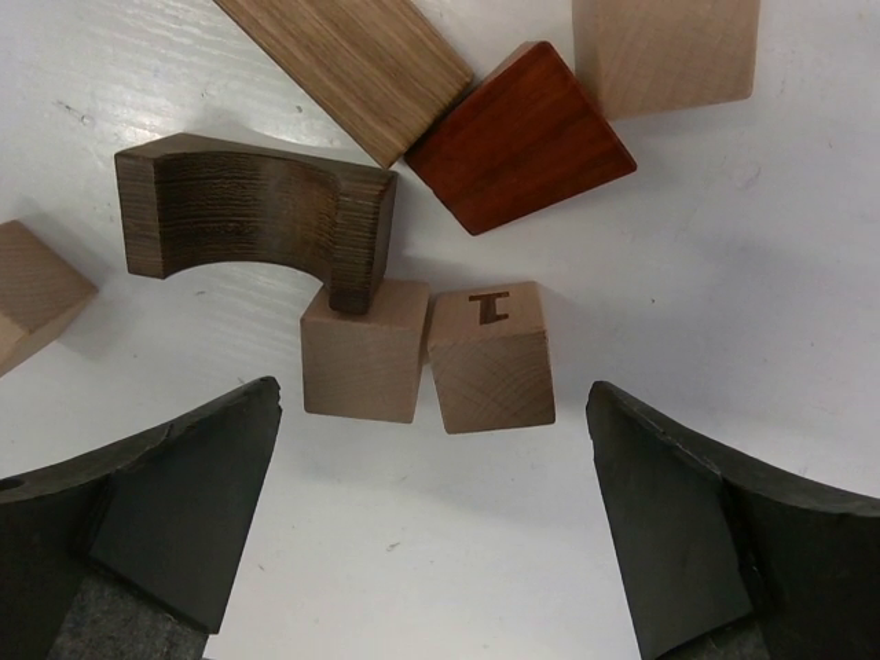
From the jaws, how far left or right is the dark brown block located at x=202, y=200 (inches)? left by 2.2 in
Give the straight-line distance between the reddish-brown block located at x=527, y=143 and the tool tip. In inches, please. 2.8 in
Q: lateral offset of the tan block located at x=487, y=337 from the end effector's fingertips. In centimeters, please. right by 1.4 cm
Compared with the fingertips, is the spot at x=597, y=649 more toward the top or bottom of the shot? bottom
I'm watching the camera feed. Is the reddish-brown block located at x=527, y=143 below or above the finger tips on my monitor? above
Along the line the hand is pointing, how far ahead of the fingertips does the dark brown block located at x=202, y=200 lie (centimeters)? 2.7 cm
